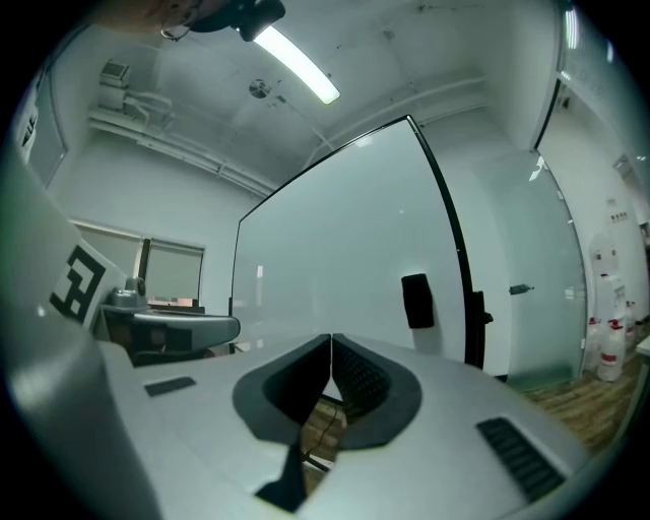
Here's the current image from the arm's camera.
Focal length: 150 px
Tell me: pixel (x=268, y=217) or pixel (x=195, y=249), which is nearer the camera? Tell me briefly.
Closer: pixel (x=268, y=217)
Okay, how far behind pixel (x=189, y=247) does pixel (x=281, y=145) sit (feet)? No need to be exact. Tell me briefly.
Just about 2 ft.
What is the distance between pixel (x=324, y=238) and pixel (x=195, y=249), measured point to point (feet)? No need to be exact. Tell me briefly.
roughly 7 ft
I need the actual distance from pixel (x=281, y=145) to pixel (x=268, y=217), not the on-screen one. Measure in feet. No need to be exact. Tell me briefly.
8 ft or so.
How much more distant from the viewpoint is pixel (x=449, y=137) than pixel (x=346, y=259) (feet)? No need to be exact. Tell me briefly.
Around 3 ft deeper.
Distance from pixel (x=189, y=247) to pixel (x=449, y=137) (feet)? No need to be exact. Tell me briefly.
Estimated: 12 ft.
